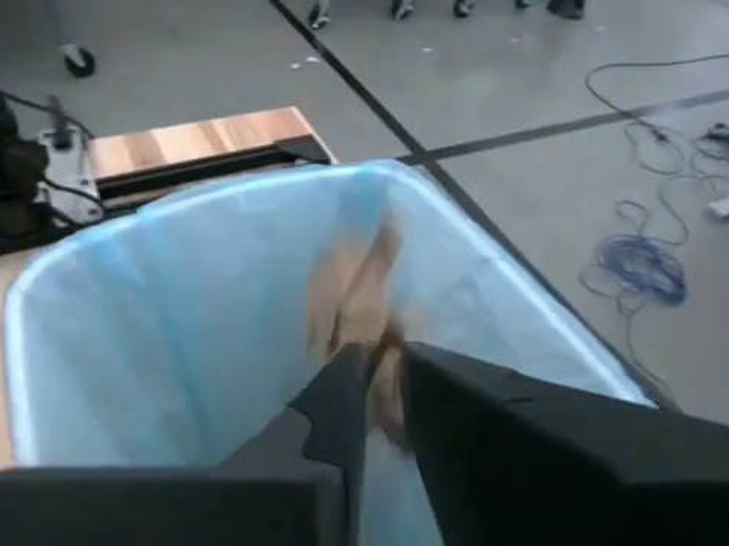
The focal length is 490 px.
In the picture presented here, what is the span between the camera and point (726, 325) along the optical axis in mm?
1689

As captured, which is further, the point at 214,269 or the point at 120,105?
the point at 120,105

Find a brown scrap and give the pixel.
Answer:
[354, 296]

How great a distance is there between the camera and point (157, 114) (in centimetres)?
199.0

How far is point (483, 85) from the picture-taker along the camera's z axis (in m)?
2.555

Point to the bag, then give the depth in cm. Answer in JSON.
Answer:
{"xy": [195, 328], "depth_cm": 22.8}

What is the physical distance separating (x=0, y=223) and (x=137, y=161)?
19.2 cm

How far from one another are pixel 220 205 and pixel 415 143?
79.14 inches

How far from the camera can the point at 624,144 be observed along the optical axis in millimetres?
2372

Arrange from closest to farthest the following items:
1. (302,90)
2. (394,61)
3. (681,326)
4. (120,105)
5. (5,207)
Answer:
(5,207) < (681,326) < (120,105) < (302,90) < (394,61)

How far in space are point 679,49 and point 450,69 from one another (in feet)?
5.545

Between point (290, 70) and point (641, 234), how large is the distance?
171.0 centimetres

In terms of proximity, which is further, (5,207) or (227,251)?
(5,207)

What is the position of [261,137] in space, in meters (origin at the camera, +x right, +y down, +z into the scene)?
(-0.151, -0.198, 0.710)

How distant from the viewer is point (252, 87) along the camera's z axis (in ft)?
7.339

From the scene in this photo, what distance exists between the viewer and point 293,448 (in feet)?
0.198

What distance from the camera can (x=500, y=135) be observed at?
226.5cm

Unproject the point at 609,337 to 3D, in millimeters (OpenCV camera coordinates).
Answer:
(758, 200, 1571)

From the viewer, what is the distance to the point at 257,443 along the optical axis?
0.062 metres
